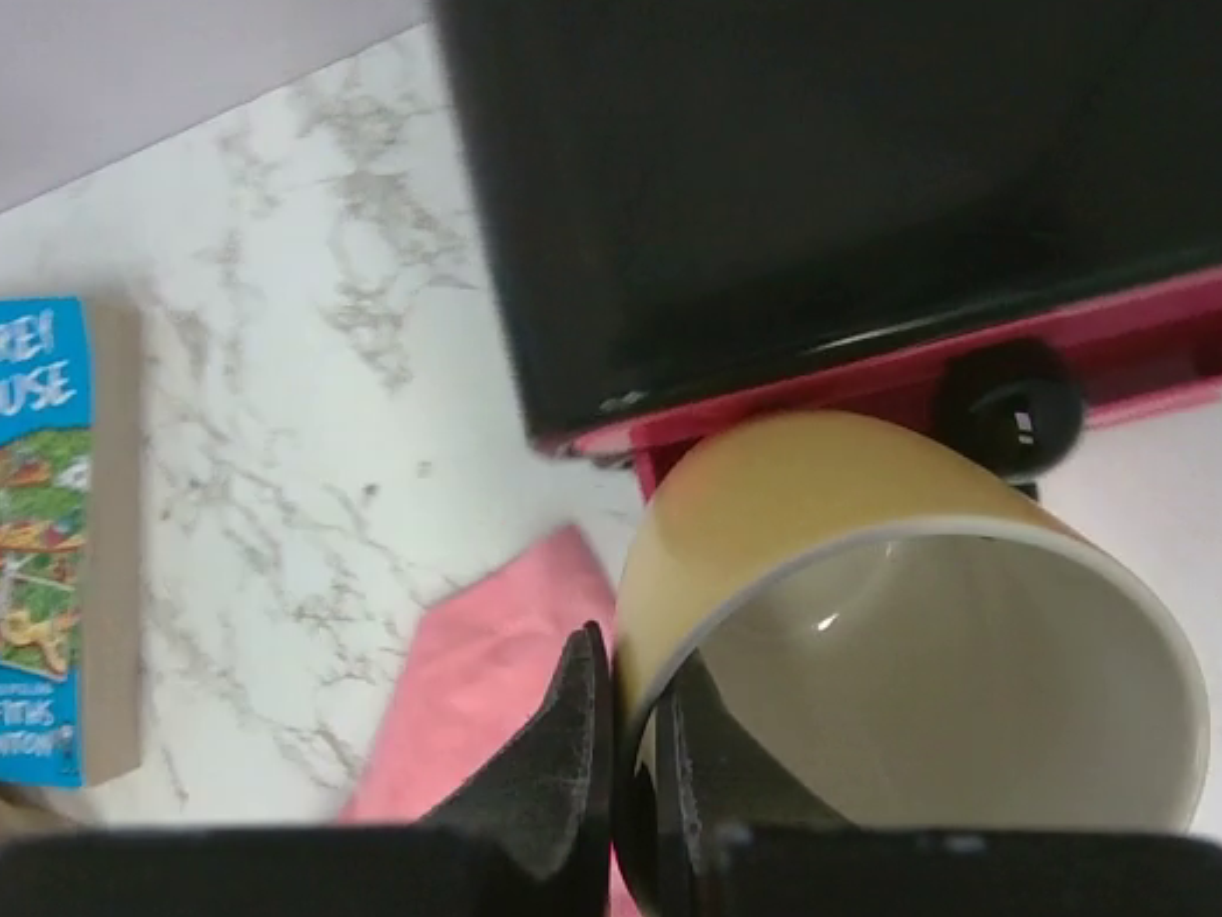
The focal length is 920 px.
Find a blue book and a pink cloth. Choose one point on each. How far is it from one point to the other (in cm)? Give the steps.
Blue book: pixel (26, 432), depth: about 36.8 cm
Pink cloth: pixel (486, 647), depth: about 35.9 cm
Offset across the image: about 20.8 cm
Depth offset = 36.8 - 35.9 = 0.9 cm
Distance = sqrt(offset across the image^2 + depth offset^2) = sqrt(20.8^2 + 0.9^2) = 20.8 cm
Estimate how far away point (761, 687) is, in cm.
18.5
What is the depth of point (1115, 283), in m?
0.15
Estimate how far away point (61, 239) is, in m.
0.39
